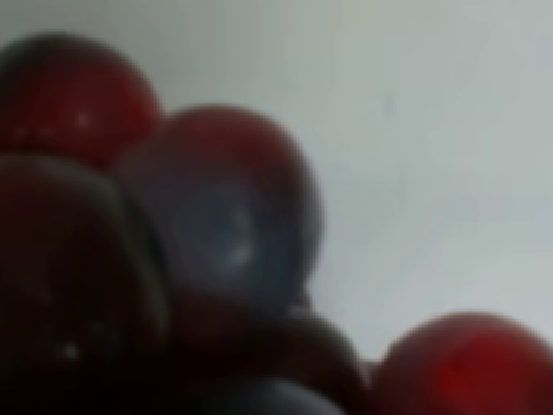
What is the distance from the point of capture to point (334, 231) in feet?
0.75

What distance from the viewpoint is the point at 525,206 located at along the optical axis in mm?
235

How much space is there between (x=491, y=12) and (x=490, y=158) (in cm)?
3.6

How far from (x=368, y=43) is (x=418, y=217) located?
46mm

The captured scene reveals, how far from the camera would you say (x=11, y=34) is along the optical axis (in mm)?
215

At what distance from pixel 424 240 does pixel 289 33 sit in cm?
6.3

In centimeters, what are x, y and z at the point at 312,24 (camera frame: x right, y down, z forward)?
(0.9, -4.5, 22.3)

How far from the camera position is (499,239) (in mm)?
235

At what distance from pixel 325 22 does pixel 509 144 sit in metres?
0.06

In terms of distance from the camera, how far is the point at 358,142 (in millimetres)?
228

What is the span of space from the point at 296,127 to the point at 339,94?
0.01 m

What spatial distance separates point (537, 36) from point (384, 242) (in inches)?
2.53

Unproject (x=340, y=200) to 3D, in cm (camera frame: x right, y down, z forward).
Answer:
(1.6, -0.2, 22.9)

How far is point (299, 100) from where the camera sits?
225 millimetres

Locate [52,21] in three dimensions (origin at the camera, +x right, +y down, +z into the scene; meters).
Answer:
(-0.053, -0.044, 0.215)

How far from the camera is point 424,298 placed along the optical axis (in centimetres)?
23.5

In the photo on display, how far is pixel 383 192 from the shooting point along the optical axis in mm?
230

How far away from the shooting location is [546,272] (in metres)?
0.24
